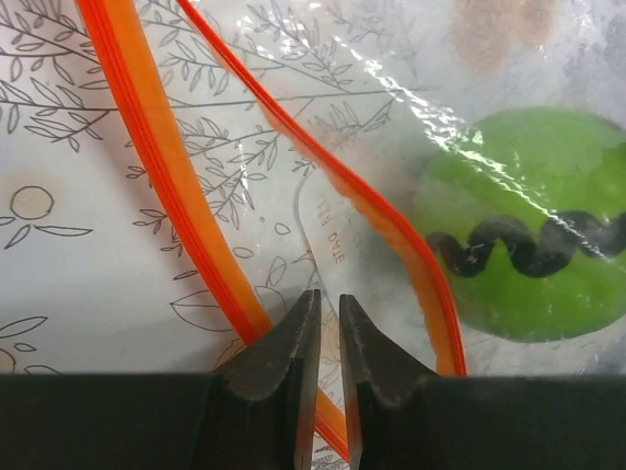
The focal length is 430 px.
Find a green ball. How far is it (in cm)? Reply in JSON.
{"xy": [544, 211], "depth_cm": 13.4}
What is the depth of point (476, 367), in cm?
24.3
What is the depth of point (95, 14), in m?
0.10
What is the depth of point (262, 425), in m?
0.05
